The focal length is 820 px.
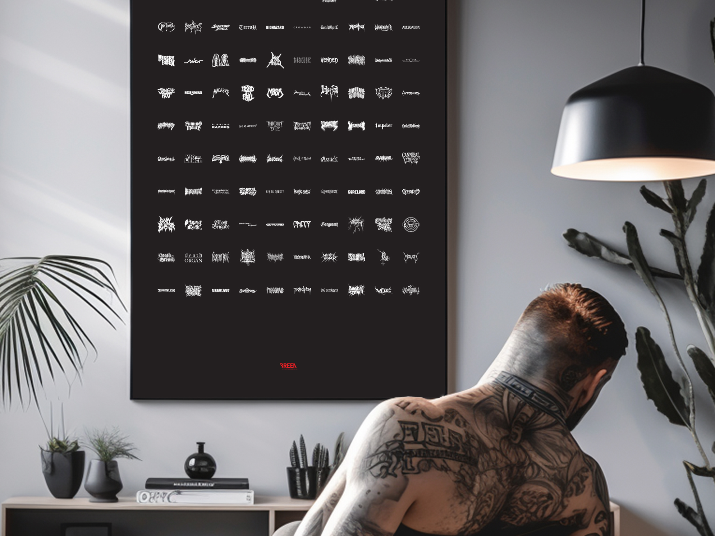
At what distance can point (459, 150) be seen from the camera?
3.52 meters

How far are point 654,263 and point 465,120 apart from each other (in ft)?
3.26

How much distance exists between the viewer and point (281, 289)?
11.2 ft

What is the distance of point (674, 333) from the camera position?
11.6ft

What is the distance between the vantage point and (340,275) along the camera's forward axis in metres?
3.44

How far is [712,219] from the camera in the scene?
3420 millimetres

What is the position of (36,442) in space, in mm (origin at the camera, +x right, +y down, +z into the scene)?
(-1331, 726, 3362)

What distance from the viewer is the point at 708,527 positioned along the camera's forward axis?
3.26 metres

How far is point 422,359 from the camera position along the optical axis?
136 inches

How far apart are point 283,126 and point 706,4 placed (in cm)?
187

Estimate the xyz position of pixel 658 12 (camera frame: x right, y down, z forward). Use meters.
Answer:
(1.28, -1.09, 3.58)

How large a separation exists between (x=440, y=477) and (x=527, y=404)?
0.23m

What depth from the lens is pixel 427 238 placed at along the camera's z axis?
3467 mm

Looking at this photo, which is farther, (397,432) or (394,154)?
(394,154)

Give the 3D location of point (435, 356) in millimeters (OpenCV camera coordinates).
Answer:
(322, 366, 3447)

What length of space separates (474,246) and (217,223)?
3.56 ft

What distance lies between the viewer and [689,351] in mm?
3320

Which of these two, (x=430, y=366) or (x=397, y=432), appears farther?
(x=430, y=366)

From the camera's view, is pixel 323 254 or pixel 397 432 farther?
pixel 323 254

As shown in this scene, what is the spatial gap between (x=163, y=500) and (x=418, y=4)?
7.38ft

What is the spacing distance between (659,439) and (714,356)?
44 cm
